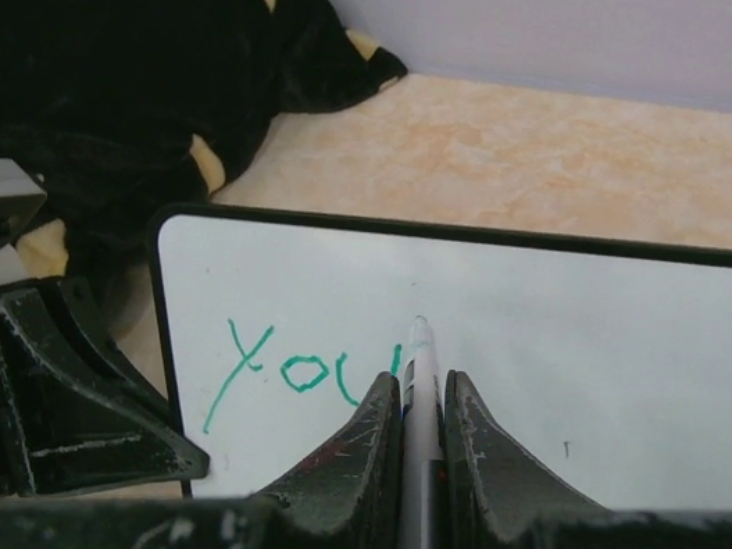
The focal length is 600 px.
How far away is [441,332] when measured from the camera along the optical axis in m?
0.243

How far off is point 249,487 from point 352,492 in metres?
0.251

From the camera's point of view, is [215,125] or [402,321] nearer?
[402,321]

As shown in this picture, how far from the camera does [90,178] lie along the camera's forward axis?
0.469 m

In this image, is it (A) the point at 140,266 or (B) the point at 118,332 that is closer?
(B) the point at 118,332

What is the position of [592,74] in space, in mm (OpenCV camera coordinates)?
(213, -188, 548)

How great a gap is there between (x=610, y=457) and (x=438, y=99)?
441 millimetres

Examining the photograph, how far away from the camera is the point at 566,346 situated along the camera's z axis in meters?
0.224

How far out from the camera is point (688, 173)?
1.530 feet

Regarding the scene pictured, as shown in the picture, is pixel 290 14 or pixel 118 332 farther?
pixel 290 14

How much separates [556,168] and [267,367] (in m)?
0.332

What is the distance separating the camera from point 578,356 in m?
0.223

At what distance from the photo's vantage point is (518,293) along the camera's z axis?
226 mm

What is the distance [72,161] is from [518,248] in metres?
0.358

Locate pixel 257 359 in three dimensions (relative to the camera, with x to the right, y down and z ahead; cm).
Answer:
(-4.8, 3.9, 28.2)

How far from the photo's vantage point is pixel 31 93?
1.477 ft

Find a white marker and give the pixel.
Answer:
(418, 360)

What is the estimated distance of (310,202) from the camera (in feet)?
1.781
